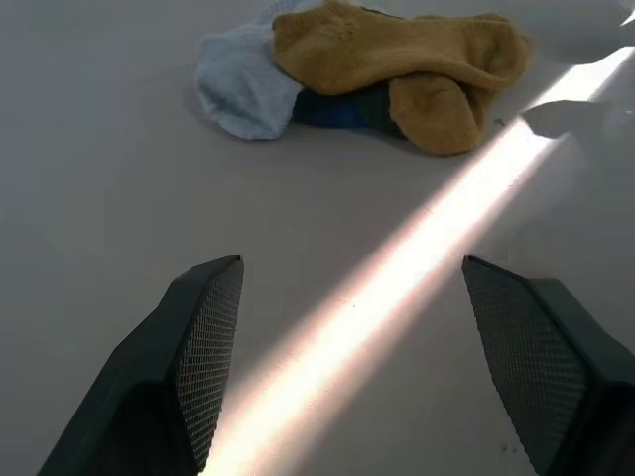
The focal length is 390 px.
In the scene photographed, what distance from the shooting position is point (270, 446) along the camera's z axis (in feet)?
0.47

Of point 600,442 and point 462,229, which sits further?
point 462,229

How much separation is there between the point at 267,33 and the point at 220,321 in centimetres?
26.2

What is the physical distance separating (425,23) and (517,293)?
0.28 metres

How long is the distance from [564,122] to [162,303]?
304 mm

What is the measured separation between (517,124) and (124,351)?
0.953 ft

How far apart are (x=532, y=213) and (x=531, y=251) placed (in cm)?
2.9

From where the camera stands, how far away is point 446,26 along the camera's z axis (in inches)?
11.40

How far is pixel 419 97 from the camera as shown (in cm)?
25.1

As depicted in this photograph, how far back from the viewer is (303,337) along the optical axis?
17.3cm

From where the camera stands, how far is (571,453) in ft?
0.21

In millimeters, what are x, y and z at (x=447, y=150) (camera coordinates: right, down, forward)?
(82, -60, 250)

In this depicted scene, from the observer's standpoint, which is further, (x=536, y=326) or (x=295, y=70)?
(x=295, y=70)

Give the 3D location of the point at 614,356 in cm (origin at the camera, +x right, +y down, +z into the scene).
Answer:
(4.7, 1.8, 6.2)

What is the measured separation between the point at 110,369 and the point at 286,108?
223 millimetres

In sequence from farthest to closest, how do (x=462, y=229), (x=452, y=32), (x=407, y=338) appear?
(x=452, y=32)
(x=462, y=229)
(x=407, y=338)

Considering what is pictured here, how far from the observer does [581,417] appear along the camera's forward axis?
0.06 m

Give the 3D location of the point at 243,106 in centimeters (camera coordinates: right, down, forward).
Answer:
(-5.2, -9.3, 26.2)

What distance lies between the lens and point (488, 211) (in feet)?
0.73

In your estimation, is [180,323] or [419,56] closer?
[180,323]

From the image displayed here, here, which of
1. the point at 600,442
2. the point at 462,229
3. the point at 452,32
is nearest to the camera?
the point at 600,442

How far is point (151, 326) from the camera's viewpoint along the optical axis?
0.07 meters

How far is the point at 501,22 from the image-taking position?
28.0cm
